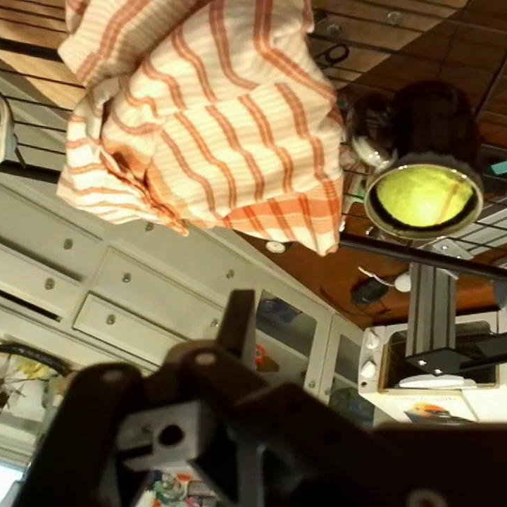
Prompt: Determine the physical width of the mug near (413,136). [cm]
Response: I'd say 7.0 cm.

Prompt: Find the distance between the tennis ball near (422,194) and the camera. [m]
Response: 0.321 m or so.

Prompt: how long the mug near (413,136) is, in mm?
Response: 101 mm, roughly.

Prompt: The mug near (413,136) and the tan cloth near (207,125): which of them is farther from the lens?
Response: The tan cloth, I'd say.

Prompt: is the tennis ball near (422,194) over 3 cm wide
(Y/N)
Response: Y

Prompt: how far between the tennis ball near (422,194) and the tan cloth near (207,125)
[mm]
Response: I get 177 mm.

